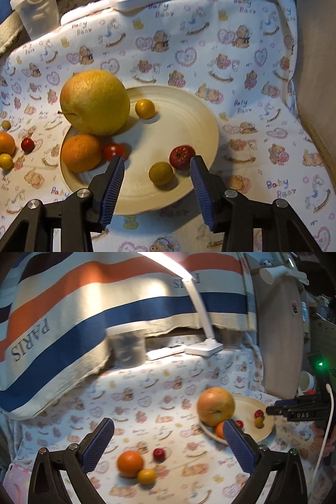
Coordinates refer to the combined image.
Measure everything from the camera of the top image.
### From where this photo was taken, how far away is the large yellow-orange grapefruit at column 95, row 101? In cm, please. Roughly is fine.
Close to 18 centimeters.

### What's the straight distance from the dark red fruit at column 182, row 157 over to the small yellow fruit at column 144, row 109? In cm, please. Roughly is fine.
I get 10 centimeters.

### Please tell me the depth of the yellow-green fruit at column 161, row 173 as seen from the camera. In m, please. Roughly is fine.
About 0.16 meters from the camera.

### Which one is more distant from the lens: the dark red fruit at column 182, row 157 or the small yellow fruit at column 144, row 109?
The small yellow fruit, by depth.

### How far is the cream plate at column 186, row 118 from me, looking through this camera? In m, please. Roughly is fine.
I'd estimate 0.23 meters.

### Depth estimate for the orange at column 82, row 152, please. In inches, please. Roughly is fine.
Maybe 7 inches.

